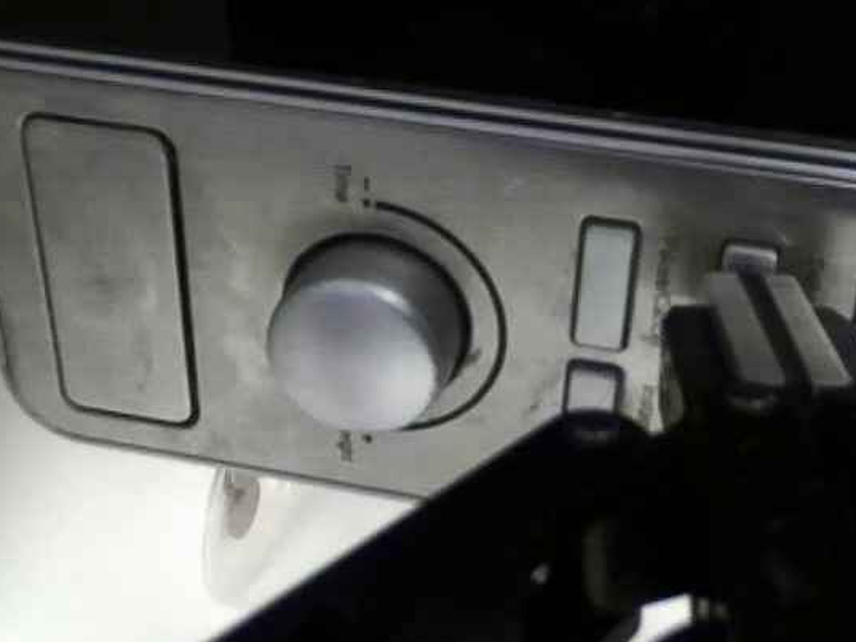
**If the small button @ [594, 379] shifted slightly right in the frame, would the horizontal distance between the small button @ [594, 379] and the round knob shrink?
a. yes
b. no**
b

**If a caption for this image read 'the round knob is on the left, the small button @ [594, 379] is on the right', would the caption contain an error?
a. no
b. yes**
a

